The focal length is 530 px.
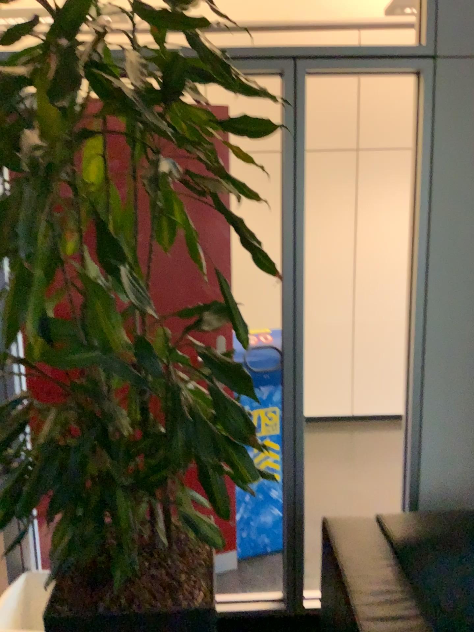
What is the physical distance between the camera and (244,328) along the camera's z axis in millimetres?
1229

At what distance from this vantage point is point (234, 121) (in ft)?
3.63

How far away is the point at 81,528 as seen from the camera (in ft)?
3.85

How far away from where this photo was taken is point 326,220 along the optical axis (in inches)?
159

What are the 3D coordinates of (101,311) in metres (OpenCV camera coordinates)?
(-0.27, 0.00, 1.05)

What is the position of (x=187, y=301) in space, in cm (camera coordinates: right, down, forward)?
(-21, -3, 227)

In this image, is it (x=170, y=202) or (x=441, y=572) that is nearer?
(x=170, y=202)

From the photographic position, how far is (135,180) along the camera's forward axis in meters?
1.36

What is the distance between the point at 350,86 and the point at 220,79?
3.07 m

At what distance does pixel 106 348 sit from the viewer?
116cm

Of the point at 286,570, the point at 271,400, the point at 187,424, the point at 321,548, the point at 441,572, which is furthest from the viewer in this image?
the point at 271,400

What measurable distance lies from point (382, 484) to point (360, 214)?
1960 millimetres

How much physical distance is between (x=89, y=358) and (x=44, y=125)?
19.5 inches

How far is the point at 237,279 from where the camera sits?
151 inches

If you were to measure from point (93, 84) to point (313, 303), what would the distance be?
333 cm

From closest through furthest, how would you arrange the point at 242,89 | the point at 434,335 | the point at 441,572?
1. the point at 242,89
2. the point at 441,572
3. the point at 434,335

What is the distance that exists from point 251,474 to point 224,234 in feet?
4.13

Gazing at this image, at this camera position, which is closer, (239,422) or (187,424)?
(187,424)

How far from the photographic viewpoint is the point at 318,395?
4.27 m

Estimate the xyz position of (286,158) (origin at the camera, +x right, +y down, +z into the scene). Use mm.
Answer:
(174, -523, 1835)

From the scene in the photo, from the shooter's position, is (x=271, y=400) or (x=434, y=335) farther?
(x=271, y=400)

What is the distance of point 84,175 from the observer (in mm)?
1384

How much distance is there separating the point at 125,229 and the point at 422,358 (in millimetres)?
1210
